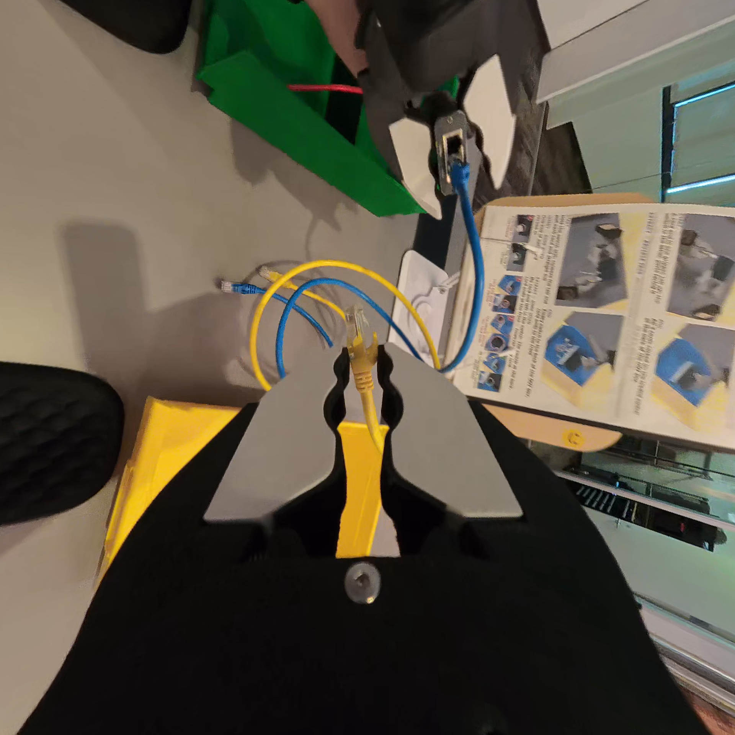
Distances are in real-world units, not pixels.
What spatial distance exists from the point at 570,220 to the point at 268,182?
39.9 cm

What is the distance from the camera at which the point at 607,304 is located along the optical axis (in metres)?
0.398

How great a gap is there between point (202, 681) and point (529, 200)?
0.553m

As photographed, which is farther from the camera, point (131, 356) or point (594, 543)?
point (131, 356)

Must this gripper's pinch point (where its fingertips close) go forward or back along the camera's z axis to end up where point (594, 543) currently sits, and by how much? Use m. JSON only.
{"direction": "back", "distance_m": 0.086}

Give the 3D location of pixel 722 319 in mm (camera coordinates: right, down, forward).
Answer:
(422, -57, 366)

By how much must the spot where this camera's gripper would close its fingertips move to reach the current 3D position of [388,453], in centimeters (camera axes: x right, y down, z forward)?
(0.7, 2.9, -6.7)

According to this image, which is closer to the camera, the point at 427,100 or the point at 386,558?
the point at 386,558

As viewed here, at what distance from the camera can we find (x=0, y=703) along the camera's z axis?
266 millimetres

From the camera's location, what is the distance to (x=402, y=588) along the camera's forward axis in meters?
0.049

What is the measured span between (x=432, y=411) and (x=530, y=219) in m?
0.466

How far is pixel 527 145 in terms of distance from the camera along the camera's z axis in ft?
8.719

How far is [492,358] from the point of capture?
44.7 cm

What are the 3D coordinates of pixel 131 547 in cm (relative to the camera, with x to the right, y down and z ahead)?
(-4.5, 3.4, 5.9)

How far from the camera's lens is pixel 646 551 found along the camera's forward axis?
3.358 m

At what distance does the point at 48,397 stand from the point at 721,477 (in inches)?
255.97

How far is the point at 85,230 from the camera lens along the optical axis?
0.264 meters

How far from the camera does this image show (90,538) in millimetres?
295

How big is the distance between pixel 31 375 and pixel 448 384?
32.3cm

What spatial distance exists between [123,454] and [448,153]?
0.397 metres

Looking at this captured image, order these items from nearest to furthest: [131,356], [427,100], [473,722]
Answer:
[473,722] < [427,100] < [131,356]

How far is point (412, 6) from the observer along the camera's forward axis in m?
0.117

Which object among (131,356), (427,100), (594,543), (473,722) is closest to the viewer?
(473,722)

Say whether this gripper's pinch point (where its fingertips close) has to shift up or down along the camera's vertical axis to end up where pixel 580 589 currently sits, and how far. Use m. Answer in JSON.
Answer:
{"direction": "down", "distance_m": 0.045}

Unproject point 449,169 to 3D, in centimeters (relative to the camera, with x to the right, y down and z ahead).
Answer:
(6.2, -15.1, 23.5)

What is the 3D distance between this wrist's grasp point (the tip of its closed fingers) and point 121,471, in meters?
0.311

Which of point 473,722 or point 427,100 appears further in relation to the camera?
point 427,100
